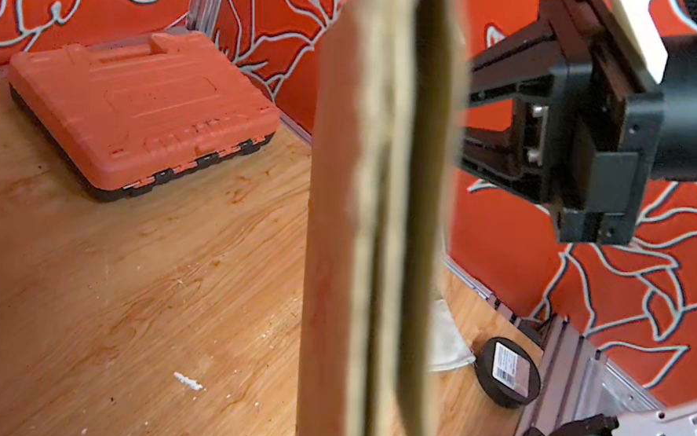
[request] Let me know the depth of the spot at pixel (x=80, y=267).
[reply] 51.3 cm.
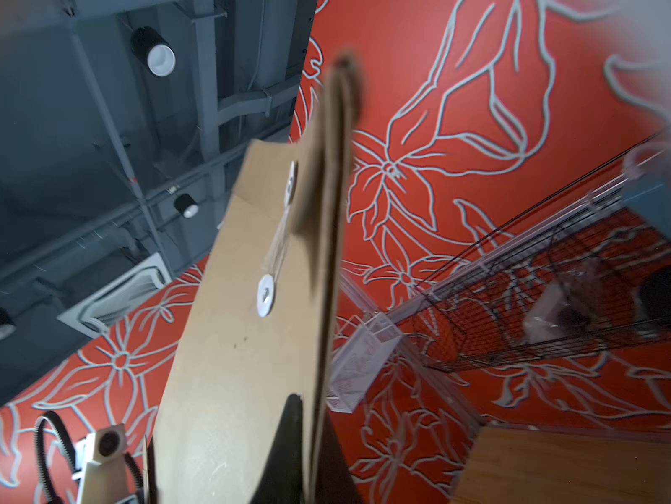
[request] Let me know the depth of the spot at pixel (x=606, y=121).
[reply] 39.7 cm.
